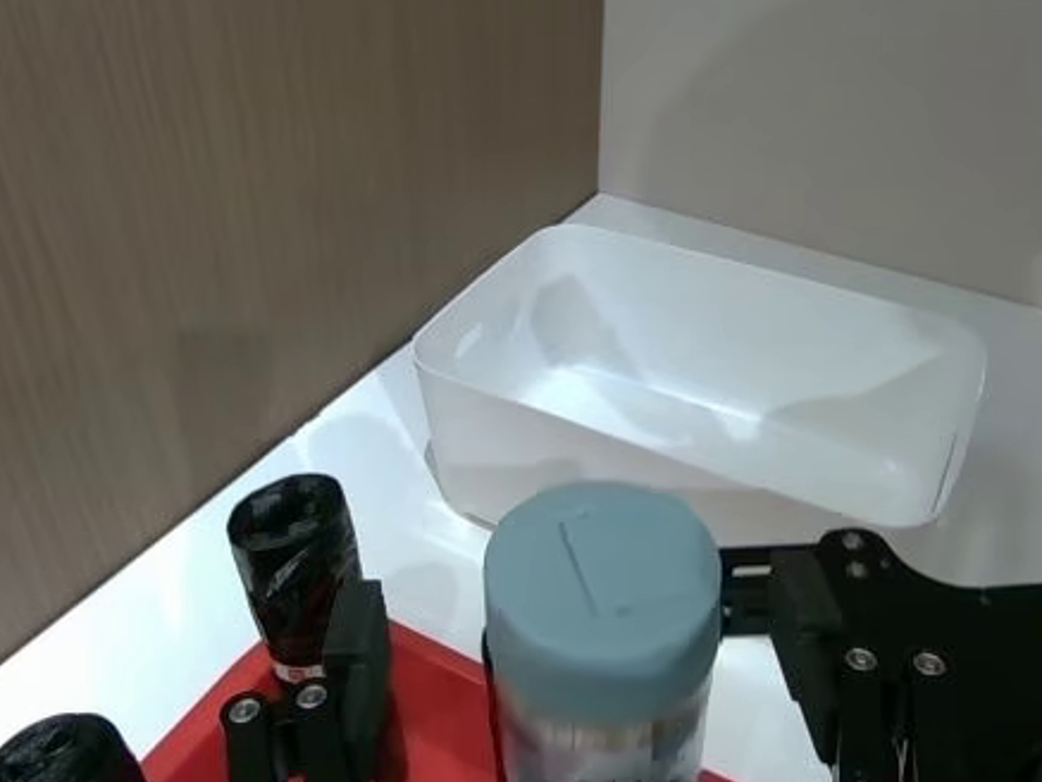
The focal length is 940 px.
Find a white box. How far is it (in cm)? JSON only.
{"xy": [799, 408], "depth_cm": 64.3}
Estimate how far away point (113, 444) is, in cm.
52.5
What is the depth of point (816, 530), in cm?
43.4
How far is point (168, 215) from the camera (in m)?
0.51
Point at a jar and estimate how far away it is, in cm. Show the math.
Pixel: (602, 571)
Edge pixels: (487, 643), (718, 632)
Size in the image = sqrt((718 - 487)^2 + (643 - 632)^2) = 231 px
Actual size ≈ 4.5 cm
Distance from the camera = focal length * actual size / size in the image = 940 * 4.5 / 231 = 18.3 cm
